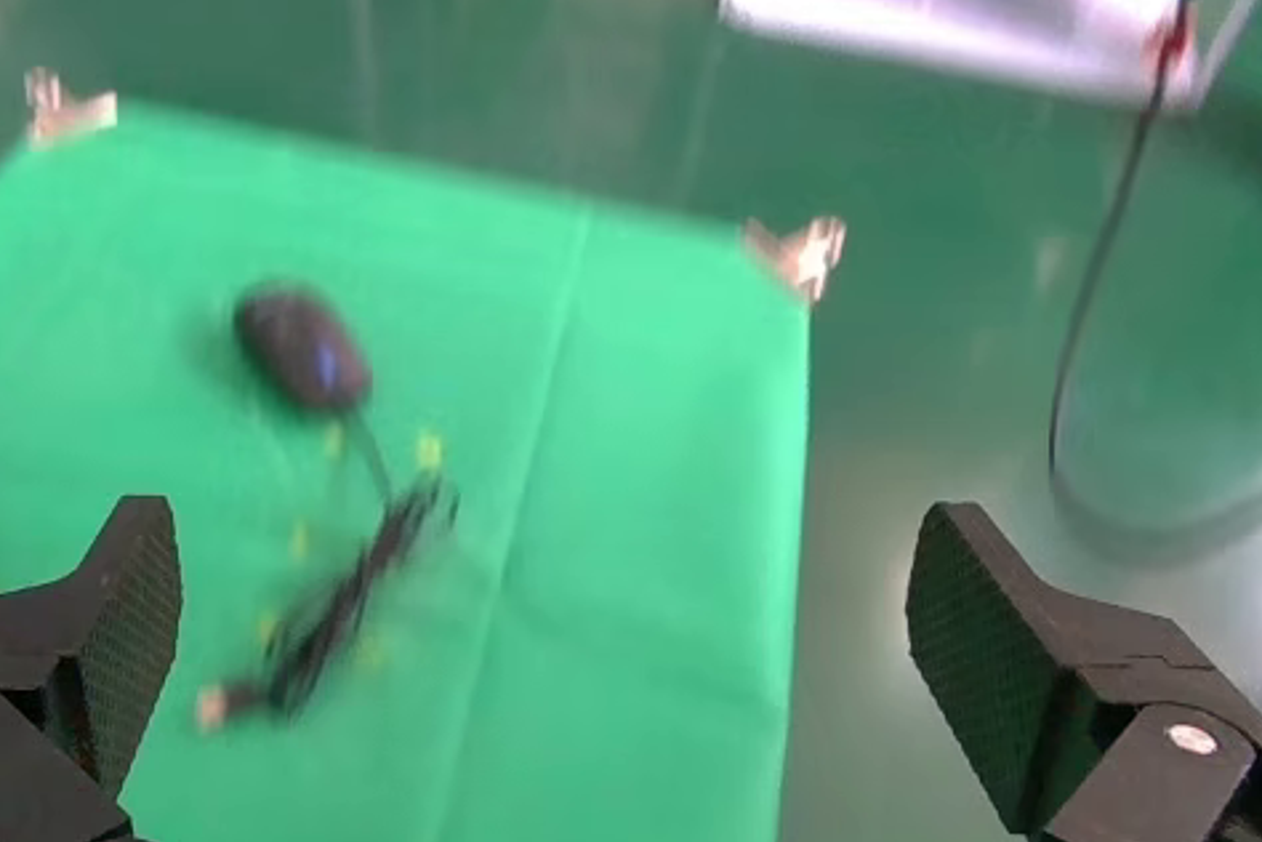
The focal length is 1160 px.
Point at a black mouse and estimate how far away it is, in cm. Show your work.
Location: (302, 350)
Edges: (252, 291), (358, 407)
Span in the image = √((358 − 252)² + (407 − 291)²) = 157 px
True span ≈ 8.9 cm
Distance = focal length × true span / span in the image = 1160 × 8.9 / 157 = 65.8 cm
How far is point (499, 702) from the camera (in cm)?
53.7
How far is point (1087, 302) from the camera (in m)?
0.741
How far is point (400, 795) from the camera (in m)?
0.507
